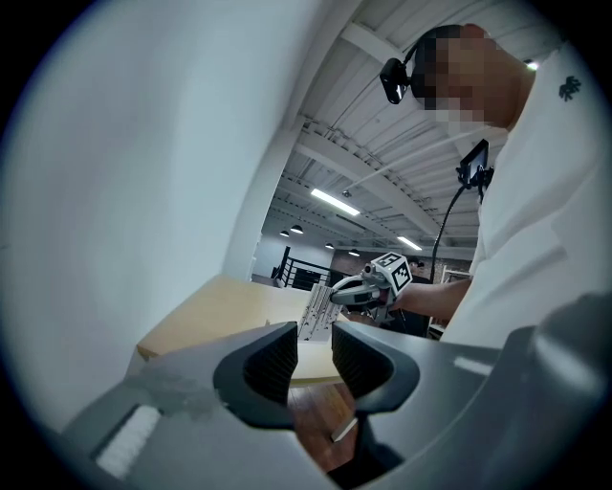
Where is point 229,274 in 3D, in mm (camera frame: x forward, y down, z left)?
(1381, 290, 819)

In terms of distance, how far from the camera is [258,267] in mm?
4198

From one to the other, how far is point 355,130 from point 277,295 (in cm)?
232.9

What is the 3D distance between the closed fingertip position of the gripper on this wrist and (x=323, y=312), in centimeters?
19.3

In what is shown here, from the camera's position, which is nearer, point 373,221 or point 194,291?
point 194,291

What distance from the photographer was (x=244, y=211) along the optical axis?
142.5 cm

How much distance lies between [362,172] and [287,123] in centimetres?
140.8

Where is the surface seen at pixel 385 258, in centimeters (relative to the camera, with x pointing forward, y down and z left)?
(31.8, 3.0, -18.3)

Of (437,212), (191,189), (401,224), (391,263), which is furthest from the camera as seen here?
(401,224)

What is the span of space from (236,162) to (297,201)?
11.769 feet

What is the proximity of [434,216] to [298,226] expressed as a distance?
366.9cm

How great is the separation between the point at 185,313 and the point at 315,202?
3724 millimetres

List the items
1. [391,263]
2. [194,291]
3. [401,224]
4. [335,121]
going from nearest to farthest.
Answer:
[391,263] < [194,291] < [335,121] < [401,224]

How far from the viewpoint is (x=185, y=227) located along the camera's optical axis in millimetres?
420

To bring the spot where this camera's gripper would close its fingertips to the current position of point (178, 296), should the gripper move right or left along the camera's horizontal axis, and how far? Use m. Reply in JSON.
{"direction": "left", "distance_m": 0.526}

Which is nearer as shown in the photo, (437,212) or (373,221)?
(437,212)

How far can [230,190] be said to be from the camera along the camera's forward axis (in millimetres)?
808

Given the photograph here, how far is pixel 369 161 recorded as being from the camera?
2173 millimetres

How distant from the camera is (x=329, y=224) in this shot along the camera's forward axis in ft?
14.735

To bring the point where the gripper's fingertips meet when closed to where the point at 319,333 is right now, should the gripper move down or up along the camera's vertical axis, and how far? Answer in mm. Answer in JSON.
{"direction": "down", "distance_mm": 135}

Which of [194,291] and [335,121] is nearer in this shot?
[194,291]

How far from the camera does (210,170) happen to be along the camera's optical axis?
18.31 inches

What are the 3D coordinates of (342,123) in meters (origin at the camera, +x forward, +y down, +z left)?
(1.647, -1.725, -0.479)

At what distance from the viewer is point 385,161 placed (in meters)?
2.050

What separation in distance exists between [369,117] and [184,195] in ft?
7.226

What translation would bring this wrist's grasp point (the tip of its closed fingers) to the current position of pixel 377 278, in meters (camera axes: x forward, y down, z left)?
(0.182, 0.017, -0.141)

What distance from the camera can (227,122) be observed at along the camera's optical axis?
15.83 inches
